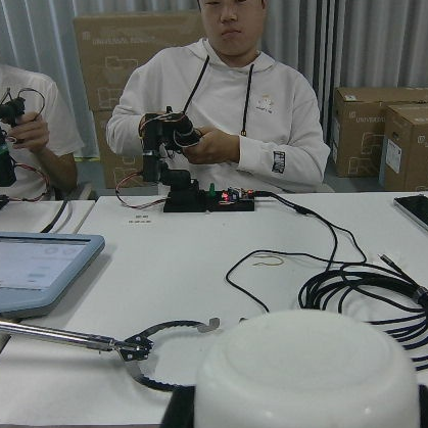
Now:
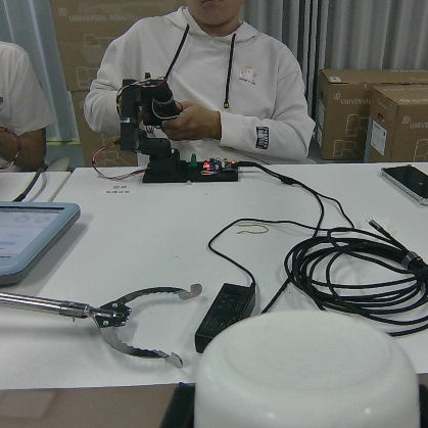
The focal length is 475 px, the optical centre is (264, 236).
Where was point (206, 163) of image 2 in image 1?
[224, 193]
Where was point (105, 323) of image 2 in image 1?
[129, 357]
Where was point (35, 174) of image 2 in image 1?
[62, 203]
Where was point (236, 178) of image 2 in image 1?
[253, 208]
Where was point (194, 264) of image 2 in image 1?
[212, 296]
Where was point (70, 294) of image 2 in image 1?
[97, 327]
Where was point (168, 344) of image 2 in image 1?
[187, 378]
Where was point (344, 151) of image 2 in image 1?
[360, 168]
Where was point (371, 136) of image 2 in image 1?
[386, 154]
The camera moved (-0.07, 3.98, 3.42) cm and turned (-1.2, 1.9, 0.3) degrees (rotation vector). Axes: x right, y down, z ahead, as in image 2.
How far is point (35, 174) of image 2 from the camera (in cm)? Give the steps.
Match in image 1: (62, 203)
Lens distortion: small
With the camera's turn undone = (62, 203) rotated by (1.2, -1.9, -0.3) degrees = (43, 194)
Disparity in y = 194 − 174 = 20 px
Pixels from centre = 194 − 236 = -42 px
Depth = (focal length × move down − pixels from centre × move ahead) ÷ disparity = (475 × 3.98 − (-42) × 3.42) ÷ 20 = (1890.5 − (-143.64)) ÷ 20 = 2034.14 ÷ 20 = 101.7 cm
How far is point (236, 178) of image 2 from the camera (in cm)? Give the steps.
Match in image 1: (253, 208)
Lens distortion: small
With the camera's turn undone = (253, 208) rotated by (1.2, -1.9, -0.3) degrees = (237, 198)
Disparity in y = 198 − 178 = 20 px
Pixels from centre = 198 − 236 = -38 px
Depth = (focal length × move down − pixels from centre × move ahead) ÷ disparity = (475 × 3.98 − (-38) × 3.42) ÷ 20 = (1890.5 − (-129.96)) ÷ 20 = 2020.46 ÷ 20 = 101.0 cm
